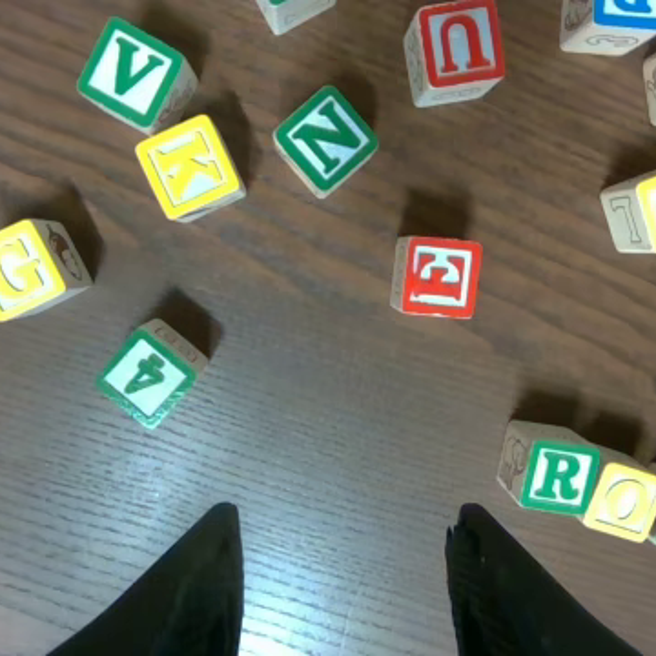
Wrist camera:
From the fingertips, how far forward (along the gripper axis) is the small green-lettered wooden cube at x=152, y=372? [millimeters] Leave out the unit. 126
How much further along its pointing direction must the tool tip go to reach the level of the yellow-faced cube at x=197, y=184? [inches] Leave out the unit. 5.9
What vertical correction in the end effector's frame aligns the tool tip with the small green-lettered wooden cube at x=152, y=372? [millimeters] 43 down
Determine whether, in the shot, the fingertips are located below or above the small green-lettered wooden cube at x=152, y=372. below
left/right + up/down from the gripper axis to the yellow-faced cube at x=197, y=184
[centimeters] 5.3 to the left and 2.3 up
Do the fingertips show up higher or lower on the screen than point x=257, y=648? higher
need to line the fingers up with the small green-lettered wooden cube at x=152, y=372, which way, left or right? left
